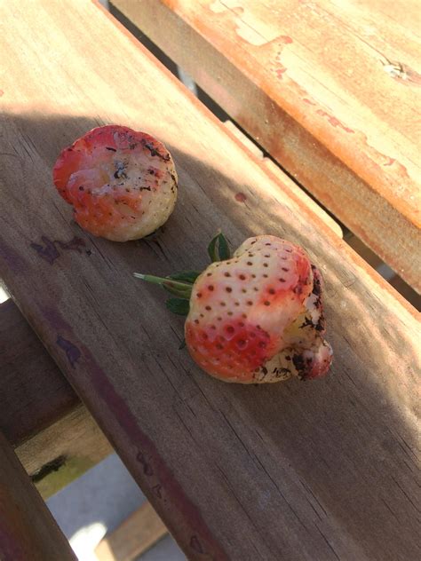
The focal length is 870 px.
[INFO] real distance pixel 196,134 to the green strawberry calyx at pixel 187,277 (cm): 8.0
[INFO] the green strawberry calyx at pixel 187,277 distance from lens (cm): 27.0
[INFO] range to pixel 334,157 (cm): 32.8
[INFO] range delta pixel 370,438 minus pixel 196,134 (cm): -6.1
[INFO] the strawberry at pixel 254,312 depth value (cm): 25.1
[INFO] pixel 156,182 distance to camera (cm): 28.7
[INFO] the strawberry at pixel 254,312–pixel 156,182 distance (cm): 6.3
